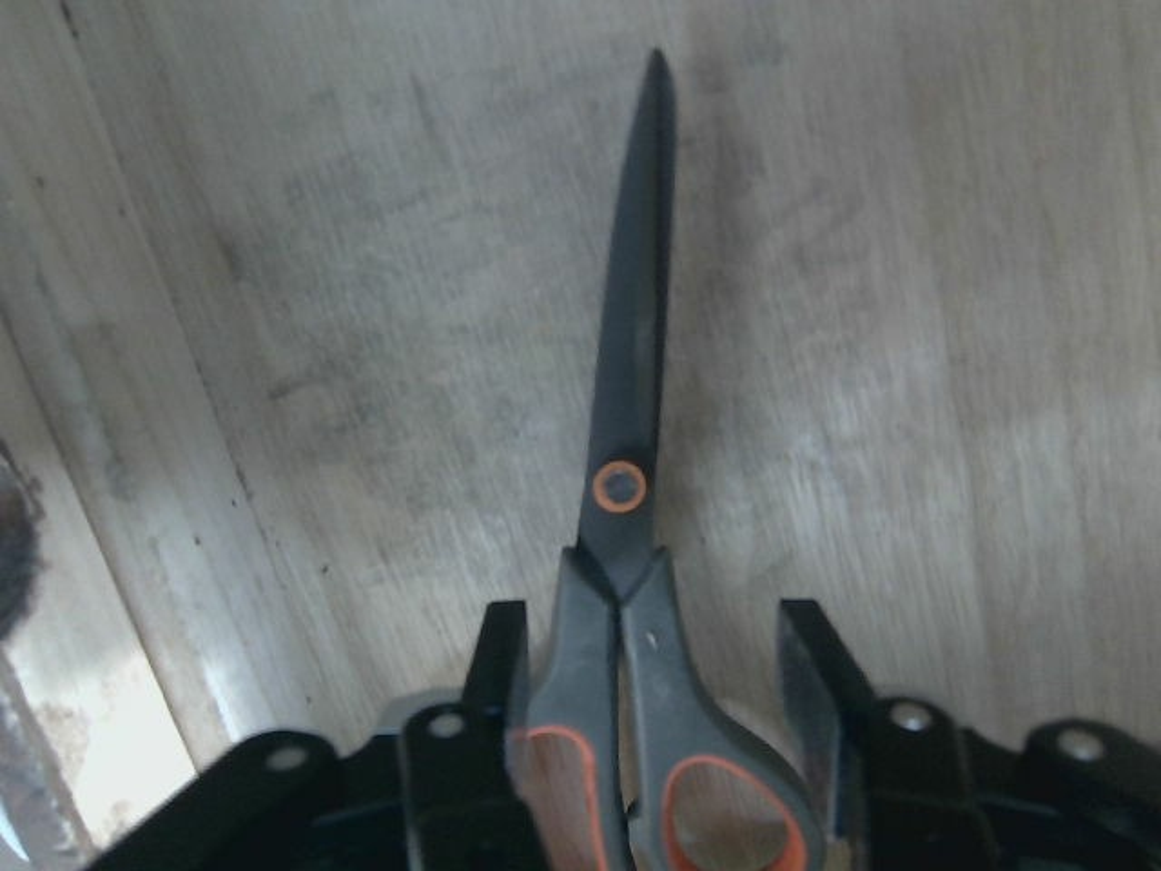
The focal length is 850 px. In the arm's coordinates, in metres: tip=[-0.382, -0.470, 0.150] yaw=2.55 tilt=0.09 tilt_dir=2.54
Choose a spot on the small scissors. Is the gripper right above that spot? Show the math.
Small scissors: pixel (614, 588)
Spot straight below the gripper: (652, 626)
Gap right in the image ≈ -0.007 m
Gap up in the image ≈ 0.007 m
Image right, in the arm's axes = (cos(yaw), sin(yaw)) = (cos(2.55), sin(2.55)) = (-0.830, 0.558)
Image up, in the arm's axes = (-sin(yaw), cos(yaw)) = (-0.558, -0.830)
Move = gap right * image right + gap up * image up = -0.007 * (-0.830, 0.558) + 0.007 * (-0.558, -0.830) = (0.002, -0.010) m
Target = tip + move = (-0.382, -0.470) + (0.002, -0.010) = (-0.380, -0.480) m
Length of the move = sqrt(0.002^2 + (-0.010)^2) = 0.010 m
Lined up (within 0.02 m)? 0.010 < 0.02, so yes
